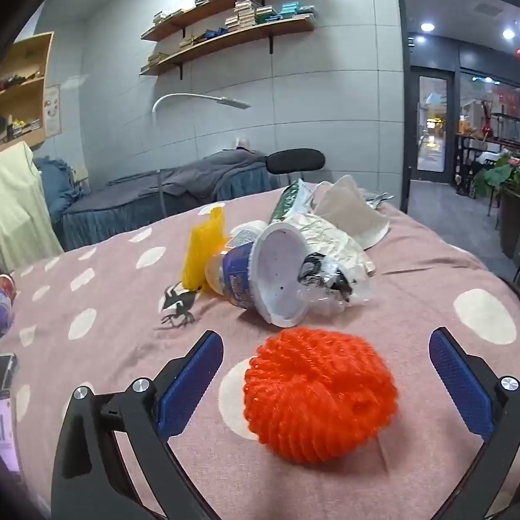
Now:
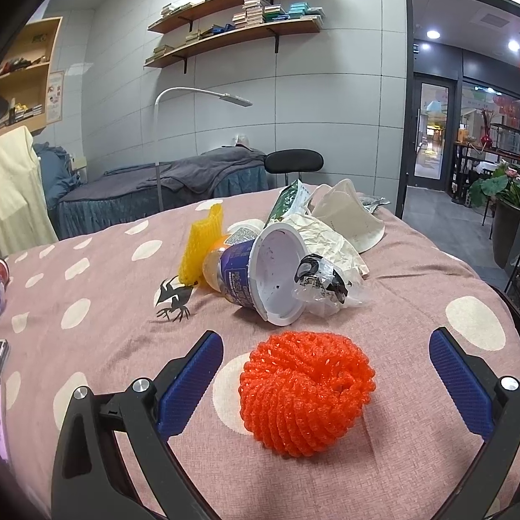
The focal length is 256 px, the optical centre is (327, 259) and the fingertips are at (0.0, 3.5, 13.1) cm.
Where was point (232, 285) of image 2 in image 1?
[234, 288]
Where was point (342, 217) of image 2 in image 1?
[345, 214]
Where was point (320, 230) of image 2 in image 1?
[323, 228]
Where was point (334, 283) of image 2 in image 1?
[338, 281]
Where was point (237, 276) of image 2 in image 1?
[238, 279]
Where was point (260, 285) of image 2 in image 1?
[263, 287]
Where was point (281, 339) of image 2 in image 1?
[285, 339]
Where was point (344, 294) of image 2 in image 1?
[349, 293]
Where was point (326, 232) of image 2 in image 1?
[329, 231]
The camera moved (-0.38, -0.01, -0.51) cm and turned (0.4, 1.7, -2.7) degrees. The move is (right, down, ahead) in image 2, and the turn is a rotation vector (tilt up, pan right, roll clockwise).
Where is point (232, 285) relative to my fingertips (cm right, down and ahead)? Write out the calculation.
Same point in image 1: (234, 288)
Lens distortion: small
Corrected for the turn = (234, 288) rotated by (-0.4, -1.7, 2.7) degrees = (224, 286)
Shift in x = 224 - 232 = -8 px, too small to triangulate
Depth by eye: about 21.0 cm
Right of the camera: about -8.3 cm
Down from the camera: about 2.3 cm
Offset = (right, down, depth) - fingertips = (-8.3, 2.3, 21.0) - (0.0, 3.5, 13.1) = (-8.3, -1.2, 7.9) cm
Is that point where the fingertips would close? no
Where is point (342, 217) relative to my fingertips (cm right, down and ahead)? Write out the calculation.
Same point in image 1: (345, 214)
Lens distortion: small
Corrected for the turn = (345, 214) rotated by (-0.4, -1.7, 2.7) degrees = (339, 217)
Shift in x = 339 - 342 = -3 px, too small to triangulate
Depth by eye: about 35.5 cm
Right of the camera = (x - centre x) * depth / focal length = (342 - 327) * 35.5 / 256 = 2.1 cm
Down from the camera = (y - centre y) * depth / focal length = (217 - 259) * 35.5 / 256 = -5.8 cm
Offset = (right, down, depth) - fingertips = (2.1, -5.8, 35.5) - (0.0, 3.5, 13.1) = (2.1, -9.3, 22.4) cm
Is that point where the fingertips would close? no
